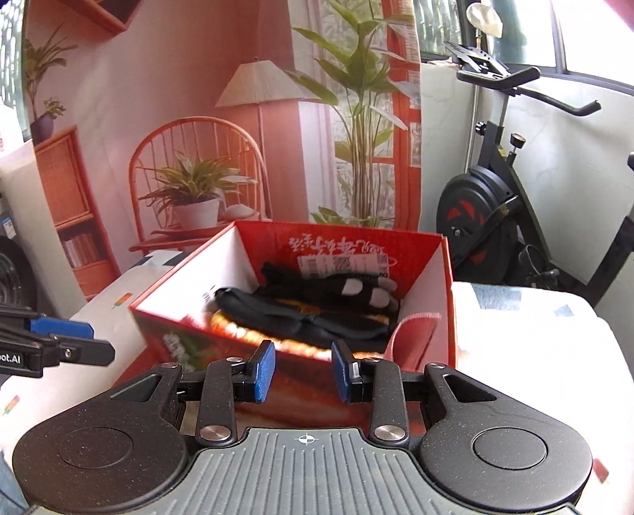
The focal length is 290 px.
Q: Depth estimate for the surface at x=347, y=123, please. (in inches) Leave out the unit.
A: 30.6
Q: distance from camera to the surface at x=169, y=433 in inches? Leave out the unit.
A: 2.1
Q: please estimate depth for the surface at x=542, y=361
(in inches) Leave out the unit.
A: 11.7
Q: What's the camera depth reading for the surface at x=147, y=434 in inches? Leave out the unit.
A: 2.0
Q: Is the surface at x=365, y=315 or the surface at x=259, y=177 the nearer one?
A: surface at x=365, y=315
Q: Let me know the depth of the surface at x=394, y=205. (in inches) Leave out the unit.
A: 36.7
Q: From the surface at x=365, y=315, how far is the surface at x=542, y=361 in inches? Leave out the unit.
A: 10.7
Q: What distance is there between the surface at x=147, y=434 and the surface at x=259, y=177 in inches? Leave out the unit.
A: 33.5
